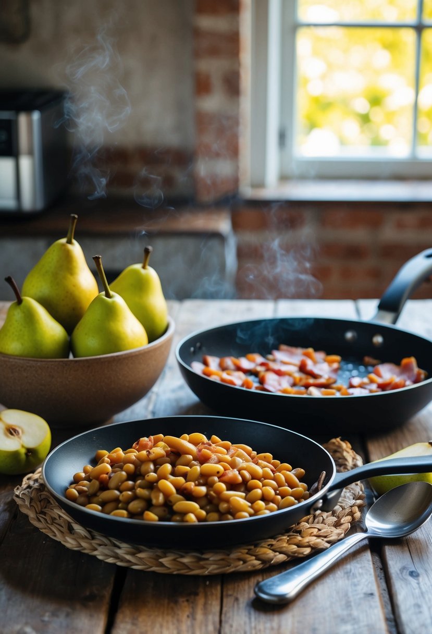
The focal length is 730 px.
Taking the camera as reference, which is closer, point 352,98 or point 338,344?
point 338,344

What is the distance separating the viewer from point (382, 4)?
2.83 m

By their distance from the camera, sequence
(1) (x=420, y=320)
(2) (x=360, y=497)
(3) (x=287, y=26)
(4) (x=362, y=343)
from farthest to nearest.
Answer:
(3) (x=287, y=26), (1) (x=420, y=320), (4) (x=362, y=343), (2) (x=360, y=497)

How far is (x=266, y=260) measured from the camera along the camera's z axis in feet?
9.29

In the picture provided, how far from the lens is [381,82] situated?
2982mm

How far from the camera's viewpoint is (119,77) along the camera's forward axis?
9.27 feet

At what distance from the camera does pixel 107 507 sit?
756 millimetres

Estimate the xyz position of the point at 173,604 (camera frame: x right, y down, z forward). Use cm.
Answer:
(-4, 28, 70)

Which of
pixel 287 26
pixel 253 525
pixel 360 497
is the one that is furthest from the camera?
pixel 287 26

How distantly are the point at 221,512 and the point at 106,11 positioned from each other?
2.46 m

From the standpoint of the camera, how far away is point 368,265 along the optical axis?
2.80 meters

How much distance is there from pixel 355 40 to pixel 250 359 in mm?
2055

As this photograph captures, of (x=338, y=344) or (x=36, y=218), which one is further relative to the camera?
(x=36, y=218)

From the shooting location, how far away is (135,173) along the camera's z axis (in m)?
2.94

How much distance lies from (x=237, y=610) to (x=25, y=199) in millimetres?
2029

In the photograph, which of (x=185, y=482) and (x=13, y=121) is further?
(x=13, y=121)

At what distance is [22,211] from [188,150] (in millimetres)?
746

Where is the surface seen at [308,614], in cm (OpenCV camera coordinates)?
(9, 28, 69)

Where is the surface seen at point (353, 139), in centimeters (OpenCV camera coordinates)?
(58, -75, 305)

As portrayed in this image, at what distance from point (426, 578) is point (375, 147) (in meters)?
2.54

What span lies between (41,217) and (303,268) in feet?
3.32

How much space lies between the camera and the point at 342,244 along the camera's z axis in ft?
9.11

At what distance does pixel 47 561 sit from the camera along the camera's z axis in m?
0.78
